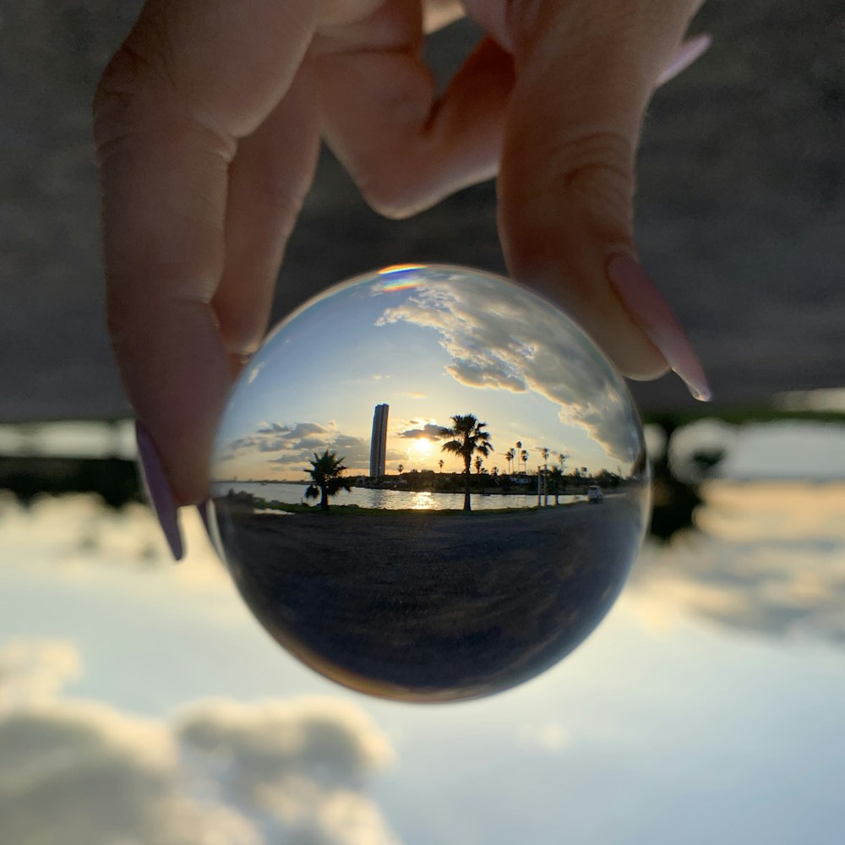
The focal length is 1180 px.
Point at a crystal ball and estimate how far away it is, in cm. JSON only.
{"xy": [429, 485], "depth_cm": 16.7}
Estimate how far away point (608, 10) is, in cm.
21.7
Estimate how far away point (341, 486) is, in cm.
16.9
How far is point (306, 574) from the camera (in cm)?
17.5
